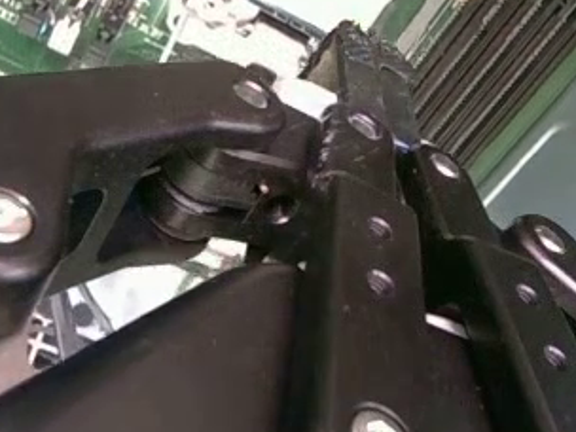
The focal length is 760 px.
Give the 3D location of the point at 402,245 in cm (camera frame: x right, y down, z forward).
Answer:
(1.4, 0.3, 9.3)

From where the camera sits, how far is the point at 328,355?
0.230 ft

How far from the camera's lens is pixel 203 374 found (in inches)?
2.76

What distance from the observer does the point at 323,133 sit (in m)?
0.12

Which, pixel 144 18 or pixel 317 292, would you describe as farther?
pixel 144 18

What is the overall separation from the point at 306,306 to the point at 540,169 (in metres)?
0.18

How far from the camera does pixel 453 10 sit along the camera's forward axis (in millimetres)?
224

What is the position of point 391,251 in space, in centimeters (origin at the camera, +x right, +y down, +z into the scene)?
(1.2, 0.4, 9.0)

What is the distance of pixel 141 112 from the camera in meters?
0.10

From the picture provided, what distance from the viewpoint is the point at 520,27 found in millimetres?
227

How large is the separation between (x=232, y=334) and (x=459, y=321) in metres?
0.04

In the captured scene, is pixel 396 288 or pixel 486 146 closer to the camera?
pixel 396 288

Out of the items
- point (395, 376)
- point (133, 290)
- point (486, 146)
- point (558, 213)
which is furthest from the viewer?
point (133, 290)

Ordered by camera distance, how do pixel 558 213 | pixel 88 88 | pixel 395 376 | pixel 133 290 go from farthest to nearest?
pixel 133 290 → pixel 558 213 → pixel 88 88 → pixel 395 376

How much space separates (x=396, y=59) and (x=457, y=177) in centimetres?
4.0

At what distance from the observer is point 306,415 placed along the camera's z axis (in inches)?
2.57

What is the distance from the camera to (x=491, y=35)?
0.23 meters

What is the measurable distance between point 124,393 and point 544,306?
56 mm

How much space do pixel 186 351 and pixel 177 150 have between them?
0.04 m

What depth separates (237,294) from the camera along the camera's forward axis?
3.17 inches

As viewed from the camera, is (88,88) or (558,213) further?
(558,213)

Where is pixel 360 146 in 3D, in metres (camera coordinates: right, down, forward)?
(0.011, -0.011, 0.116)

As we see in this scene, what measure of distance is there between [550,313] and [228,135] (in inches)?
1.89
